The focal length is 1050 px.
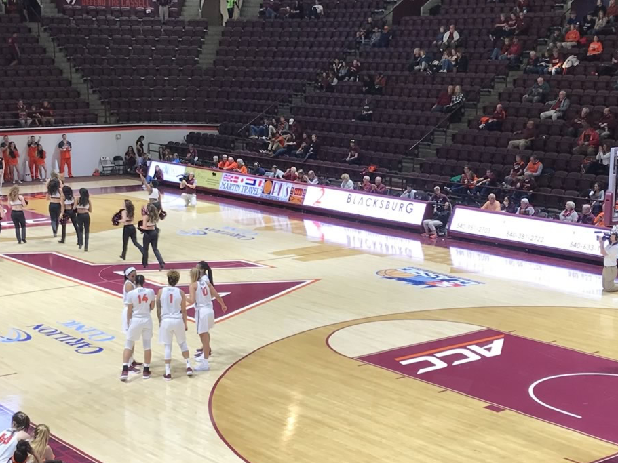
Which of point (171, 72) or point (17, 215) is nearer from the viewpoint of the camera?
point (17, 215)

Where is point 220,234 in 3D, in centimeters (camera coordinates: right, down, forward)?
(-227, 9, 2738)

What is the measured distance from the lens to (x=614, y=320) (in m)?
18.6

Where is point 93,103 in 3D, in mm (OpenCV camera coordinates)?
(-8169, -4824, 40770)

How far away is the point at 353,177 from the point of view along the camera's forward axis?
32094 millimetres

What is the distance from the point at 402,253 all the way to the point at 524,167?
4979 mm

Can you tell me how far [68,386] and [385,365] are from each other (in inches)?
186

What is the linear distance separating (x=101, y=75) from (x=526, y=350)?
93.7 ft

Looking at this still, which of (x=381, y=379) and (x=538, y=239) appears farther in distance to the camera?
(x=538, y=239)

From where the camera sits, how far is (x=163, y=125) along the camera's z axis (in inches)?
1594

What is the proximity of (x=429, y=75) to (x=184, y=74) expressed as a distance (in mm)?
12146

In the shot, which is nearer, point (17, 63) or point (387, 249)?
point (387, 249)

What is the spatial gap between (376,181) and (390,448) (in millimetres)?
17931

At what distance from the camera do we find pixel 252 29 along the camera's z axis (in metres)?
43.1

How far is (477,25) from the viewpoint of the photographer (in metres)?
35.3

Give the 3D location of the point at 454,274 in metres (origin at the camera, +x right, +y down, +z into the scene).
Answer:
(3.13, 0.94, 22.42)

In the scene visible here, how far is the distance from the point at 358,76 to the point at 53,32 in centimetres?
1317

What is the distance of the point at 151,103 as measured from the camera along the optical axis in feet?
136

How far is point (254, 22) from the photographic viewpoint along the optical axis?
43318 millimetres

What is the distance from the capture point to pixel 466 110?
32399 millimetres

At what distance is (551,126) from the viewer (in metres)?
28.6

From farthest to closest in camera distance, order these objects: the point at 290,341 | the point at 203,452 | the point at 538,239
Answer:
the point at 538,239, the point at 290,341, the point at 203,452

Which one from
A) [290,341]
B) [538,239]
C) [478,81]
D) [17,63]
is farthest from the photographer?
[17,63]
